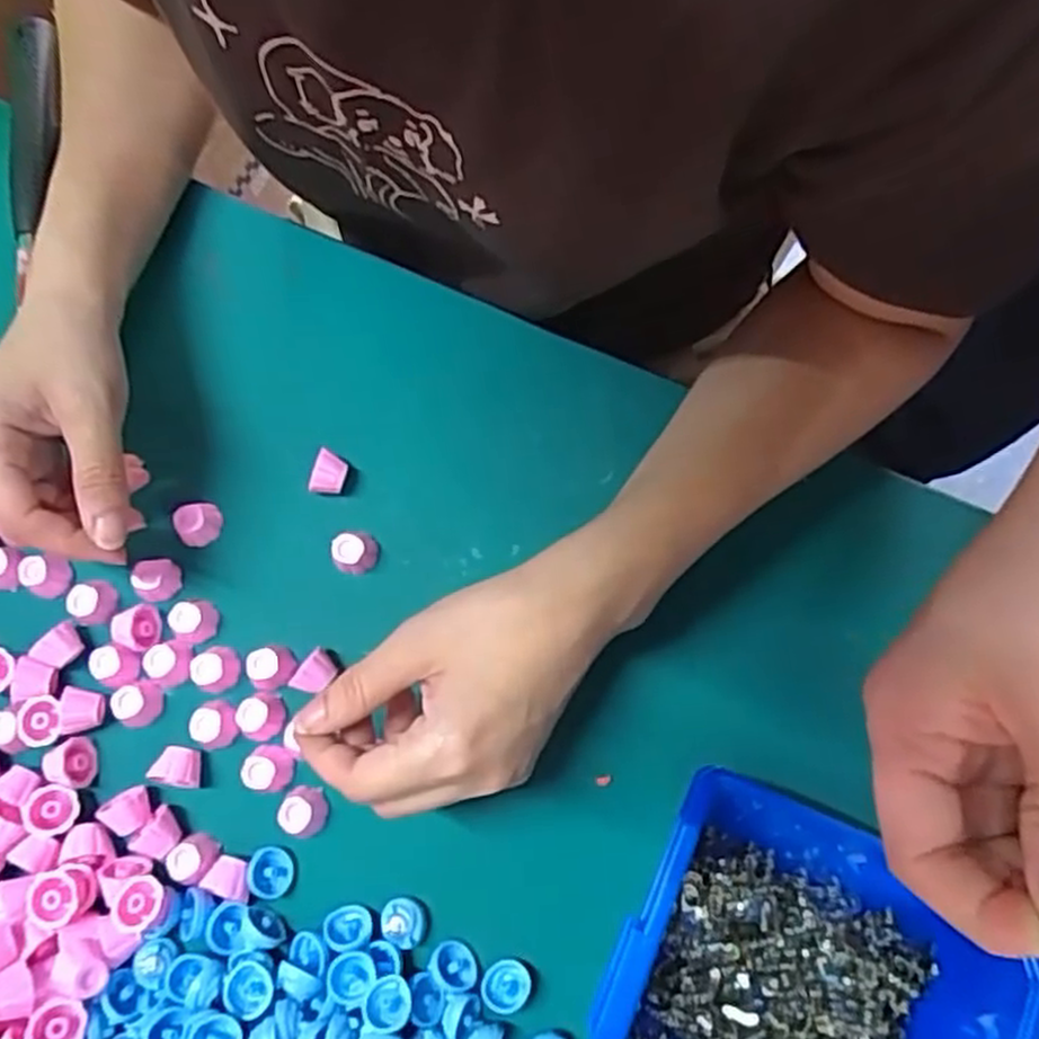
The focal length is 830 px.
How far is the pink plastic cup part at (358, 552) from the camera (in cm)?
38.0
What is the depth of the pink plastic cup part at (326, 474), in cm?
38.9
